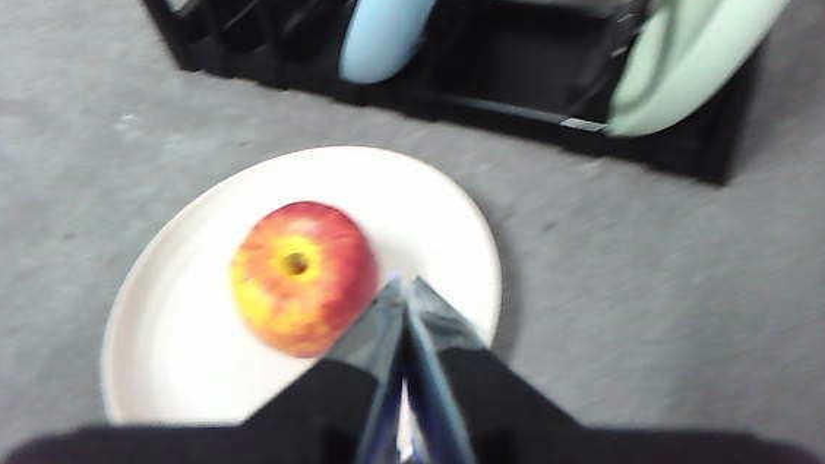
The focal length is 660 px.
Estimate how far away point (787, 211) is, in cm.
34.5
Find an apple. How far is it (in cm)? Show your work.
Pixel: (302, 271)
Edges: (251, 331), (351, 220)
Span in pixels = sqrt((351 - 251)^2 + (331 - 220)^2) = 149 px
Real span ≈ 6.6 cm
Depth = focal length * real span / span in pixels = 660 * 6.6 / 149 = 29.2 cm
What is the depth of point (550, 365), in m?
0.314
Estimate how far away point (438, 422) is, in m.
0.091
